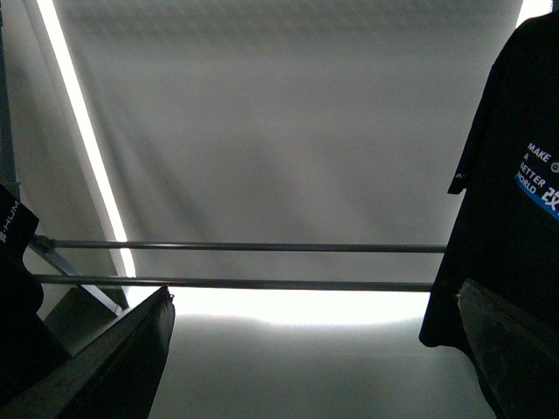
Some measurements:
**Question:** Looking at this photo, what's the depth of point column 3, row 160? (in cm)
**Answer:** Around 92.0 cm.

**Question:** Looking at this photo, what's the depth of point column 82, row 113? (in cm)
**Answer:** Around 126.3 cm.

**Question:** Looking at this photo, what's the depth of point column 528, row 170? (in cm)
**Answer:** Around 59.3 cm.

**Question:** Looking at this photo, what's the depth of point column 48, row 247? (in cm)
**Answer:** Around 113.2 cm.

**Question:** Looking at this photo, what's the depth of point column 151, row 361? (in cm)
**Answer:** Around 8.5 cm.

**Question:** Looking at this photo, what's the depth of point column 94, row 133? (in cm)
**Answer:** Around 132.0 cm.

